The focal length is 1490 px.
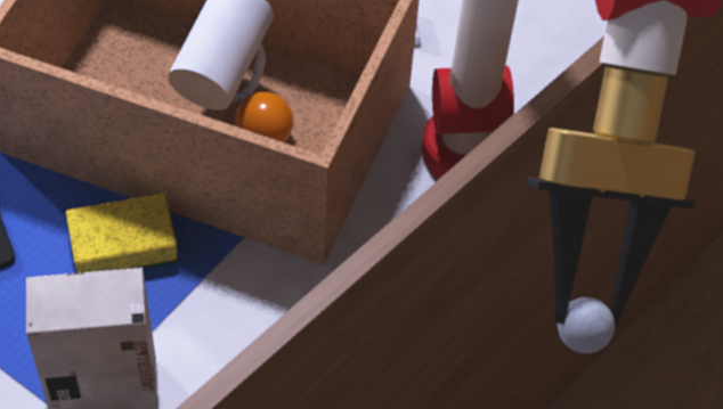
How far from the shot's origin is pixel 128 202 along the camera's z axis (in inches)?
60.08

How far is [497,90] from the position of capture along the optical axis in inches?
59.39

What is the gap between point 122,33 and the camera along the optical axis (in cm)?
169.9

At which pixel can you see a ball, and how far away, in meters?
(586, 326), 1.052 meters

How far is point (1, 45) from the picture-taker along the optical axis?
150.1 cm

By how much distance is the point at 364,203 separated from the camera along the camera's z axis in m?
1.58

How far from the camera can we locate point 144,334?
130.9 cm

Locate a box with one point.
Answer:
(92, 343)

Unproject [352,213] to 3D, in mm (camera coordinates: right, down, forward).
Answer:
(-9, 10, 1575)

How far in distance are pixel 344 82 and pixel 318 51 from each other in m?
0.04

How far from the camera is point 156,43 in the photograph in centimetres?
169.2

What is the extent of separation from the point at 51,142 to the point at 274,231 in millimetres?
252

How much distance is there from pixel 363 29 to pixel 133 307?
0.46 m

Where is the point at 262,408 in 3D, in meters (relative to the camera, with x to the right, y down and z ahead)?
(-0.083, 0.172, 1.252)

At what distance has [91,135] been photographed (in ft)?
4.93

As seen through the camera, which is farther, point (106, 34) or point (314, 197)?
point (106, 34)

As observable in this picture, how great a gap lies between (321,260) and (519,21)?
0.41m

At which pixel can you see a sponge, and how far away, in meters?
(122,235), 1.503 meters
